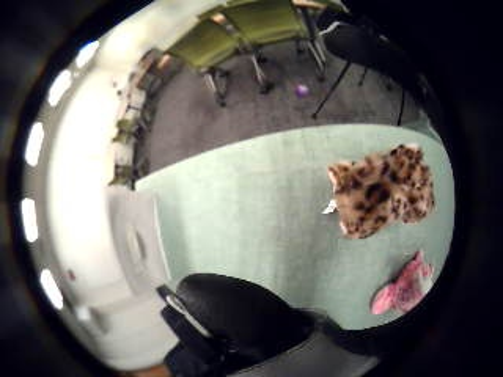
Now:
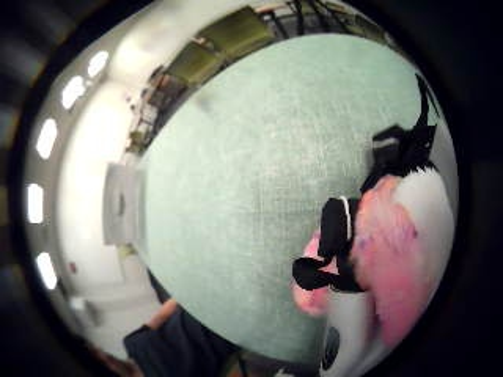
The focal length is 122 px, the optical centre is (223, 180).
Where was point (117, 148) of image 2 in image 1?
[104, 139]
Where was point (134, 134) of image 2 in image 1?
[121, 122]
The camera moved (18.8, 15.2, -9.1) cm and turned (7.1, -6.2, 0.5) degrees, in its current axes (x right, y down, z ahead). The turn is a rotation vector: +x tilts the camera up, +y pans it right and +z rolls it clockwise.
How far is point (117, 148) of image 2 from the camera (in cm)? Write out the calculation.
Match in image 1: (104, 139)
Lens distortion: too large to triangulate
Estimated depth ≈ 254.1 cm
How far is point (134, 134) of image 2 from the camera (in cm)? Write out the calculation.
Match in image 1: (121, 122)
Lens distortion: too large to triangulate
Estimated depth ≈ 240.8 cm
